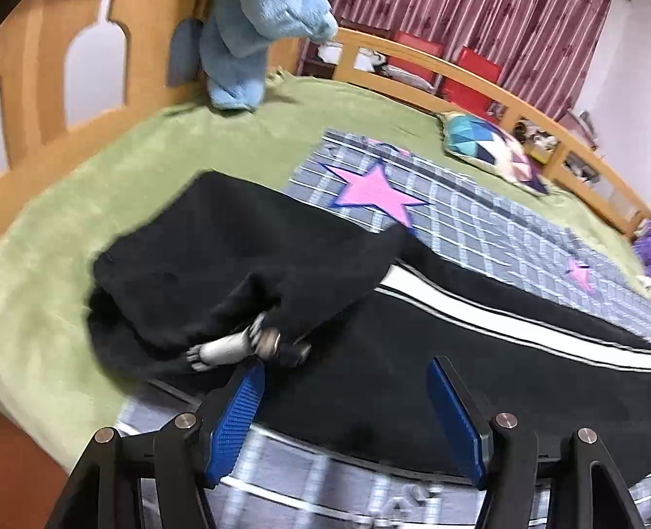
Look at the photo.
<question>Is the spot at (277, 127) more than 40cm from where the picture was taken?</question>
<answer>Yep.</answer>
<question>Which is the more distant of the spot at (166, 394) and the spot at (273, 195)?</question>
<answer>The spot at (273, 195).</answer>
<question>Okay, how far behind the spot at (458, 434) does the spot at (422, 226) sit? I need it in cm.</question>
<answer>Approx. 33.0cm.</answer>
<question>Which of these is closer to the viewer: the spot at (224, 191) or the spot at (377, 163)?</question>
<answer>The spot at (224, 191).</answer>
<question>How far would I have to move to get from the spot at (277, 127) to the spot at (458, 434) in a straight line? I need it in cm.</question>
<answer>Approx. 60.4cm.</answer>
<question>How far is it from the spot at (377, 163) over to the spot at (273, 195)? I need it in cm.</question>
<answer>Approx. 24.7cm.</answer>
